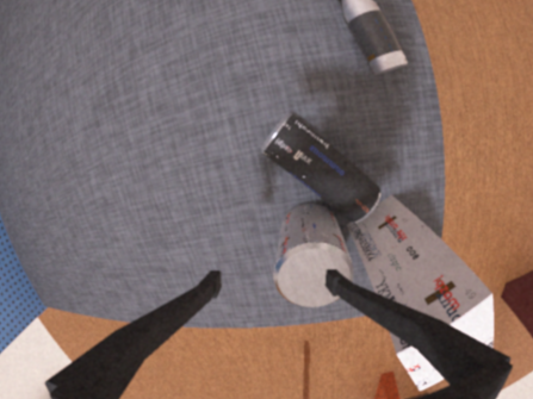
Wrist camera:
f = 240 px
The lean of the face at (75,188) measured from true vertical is 90 deg.
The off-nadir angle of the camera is 19 deg.
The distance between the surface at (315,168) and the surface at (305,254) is 8.5 cm.
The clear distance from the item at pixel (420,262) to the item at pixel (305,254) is 1.2 cm.
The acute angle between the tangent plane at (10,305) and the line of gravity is 0 deg.
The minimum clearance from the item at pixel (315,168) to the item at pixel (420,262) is 1.3 cm.
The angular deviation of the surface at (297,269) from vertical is 90 deg.
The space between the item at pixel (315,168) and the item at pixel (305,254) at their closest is 1.0 cm.
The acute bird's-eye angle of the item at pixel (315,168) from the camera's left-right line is 36 deg.
